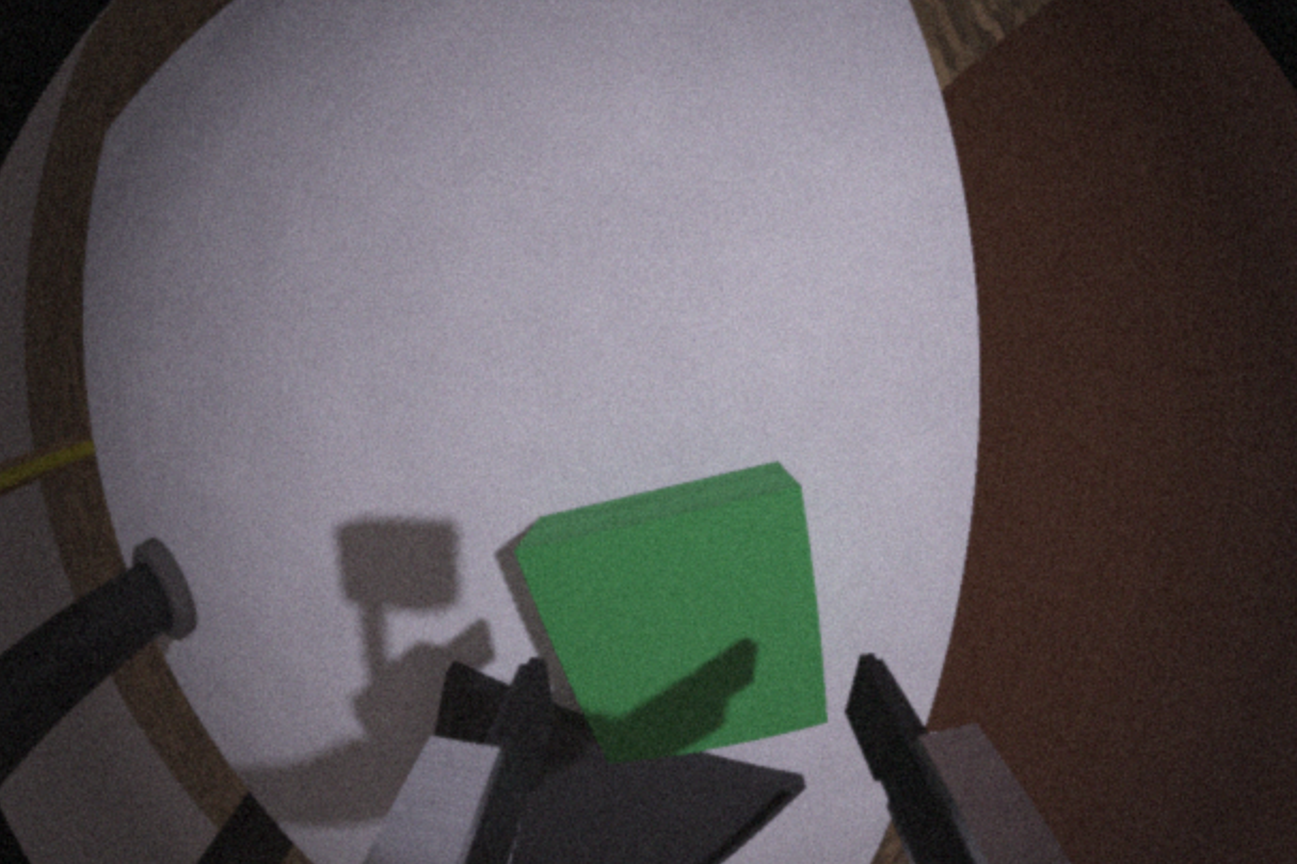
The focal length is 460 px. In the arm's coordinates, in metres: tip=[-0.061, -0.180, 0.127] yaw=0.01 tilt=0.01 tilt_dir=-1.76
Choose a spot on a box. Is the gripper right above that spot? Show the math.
Box: at (683, 613)
Going straight down, the gripper lands at: (696, 610)
Error right in the picture ~ -0.005 m
Error up in the picture ~ -0.001 m
Picture right, in the arm's axes = (cos(yaw), sin(yaw)) = (cos(0.01), sin(0.01)) = (1.000, 0.010)
Picture up, in the arm's axes = (-sin(yaw), cos(yaw)) = (-0.010, 1.000)
Move = error right * picture right + error up * picture up = -0.005 * (1.000, 0.010) + (-0.001) * (-0.010, 1.000) = (-0.005, -0.001) m
New position = tip + move = (-0.061, -0.180) + (-0.005, -0.001) = (-0.066, -0.181) m
Length of the move = sqrt((-0.005)**2 + (-0.001)**2) = 0.005 m
Lined up (within 0.02 m)? 0.005 < 0.02, so yes
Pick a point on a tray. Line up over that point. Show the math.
Tray: at (623, 805)
Going straight down, the gripper lands at: (696, 610)
Error right in the picture ~ -0.041 m
Error up in the picture ~ -0.181 m
Picture right, in the arm's axes = (cos(yaw), sin(yaw)) = (cos(0.01), sin(0.01)) = (1.000, 0.010)
Picture up, in the arm's axes = (-sin(yaw), cos(yaw)) = (-0.010, 1.000)
Move = error right * picture right + error up * picture up = -0.041 * (1.000, 0.010) + (-0.181) * (-0.010, 1.000) = (-0.039, -0.181) m
New position = tip + move = (-0.061, -0.180) + (-0.039, -0.181) = (-0.100, -0.361) m
Length of the move = sqrt((-0.039)**2 + (-0.181)**2) = 0.185 m
Lined up before moving (within 0.02 m)? 0.185 >= 0.02, so no
